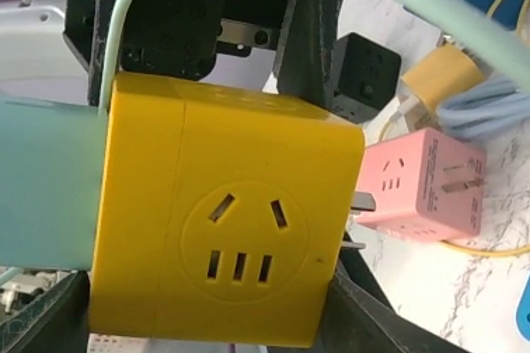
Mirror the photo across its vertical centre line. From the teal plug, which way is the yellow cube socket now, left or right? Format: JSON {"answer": "left"}
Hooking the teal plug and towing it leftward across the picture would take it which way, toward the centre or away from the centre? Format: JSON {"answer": "away from the centre"}
